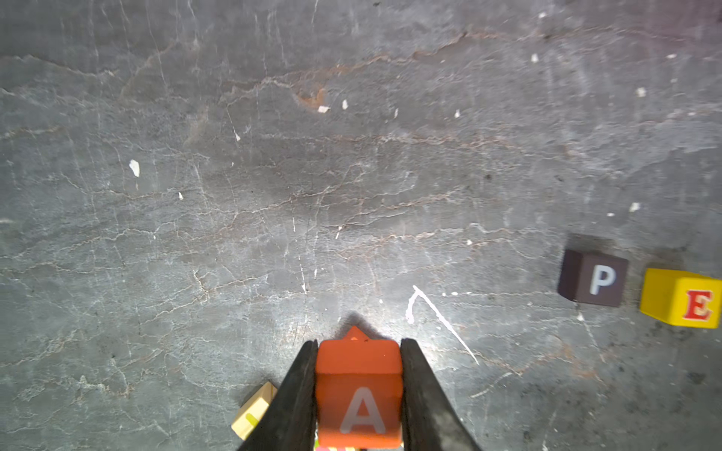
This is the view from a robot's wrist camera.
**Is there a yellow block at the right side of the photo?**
Yes, a yellow block is at the right edge.

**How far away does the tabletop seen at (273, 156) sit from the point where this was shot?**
In camera coordinates, the tabletop seen at (273, 156) has a depth of 16.6 cm.

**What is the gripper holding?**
It is holding an orange-red block with a letter A on it.

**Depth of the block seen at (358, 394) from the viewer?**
The image puts the block seen at (358, 394) at a depth of 7.9 cm.

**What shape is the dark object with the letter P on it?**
A cube

